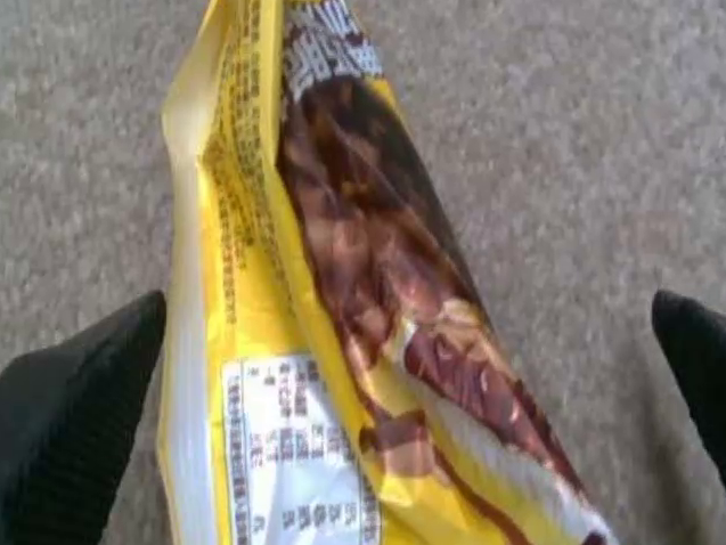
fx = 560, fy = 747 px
Q: what is distance of the yellow wrapper at 347,441 to the camera
A: 11.7 centimetres
Q: distance from camera to the point at 200,202?
A: 12.4 centimetres
Q: What's the camera depth reading for the point at 432,416?
A: 10.8 centimetres
